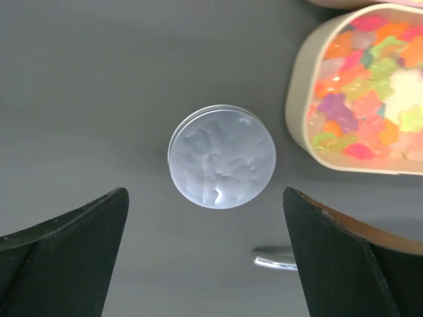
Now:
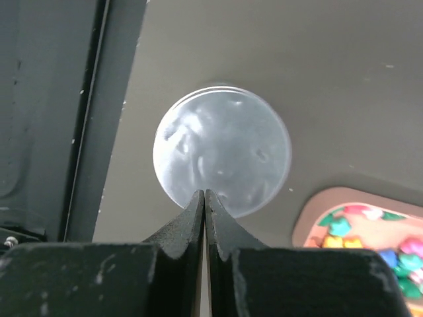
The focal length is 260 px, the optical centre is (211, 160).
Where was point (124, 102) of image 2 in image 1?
out of view
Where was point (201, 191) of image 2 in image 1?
moved
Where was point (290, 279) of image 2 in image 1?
on the gripper
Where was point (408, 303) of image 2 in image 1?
out of view
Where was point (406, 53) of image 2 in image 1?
out of view
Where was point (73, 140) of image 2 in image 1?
out of view
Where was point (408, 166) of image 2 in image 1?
out of view
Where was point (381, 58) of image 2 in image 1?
out of view
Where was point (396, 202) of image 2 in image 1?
out of view
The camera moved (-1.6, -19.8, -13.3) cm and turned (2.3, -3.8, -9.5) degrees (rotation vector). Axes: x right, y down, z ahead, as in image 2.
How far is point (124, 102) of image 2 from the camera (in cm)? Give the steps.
Same point in image 1: out of view, so can't triangulate
Depth ≈ 25.4 cm
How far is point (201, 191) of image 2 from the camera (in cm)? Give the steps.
Same point in image 1: it moved, so can't triangulate
Depth ≈ 14.5 cm
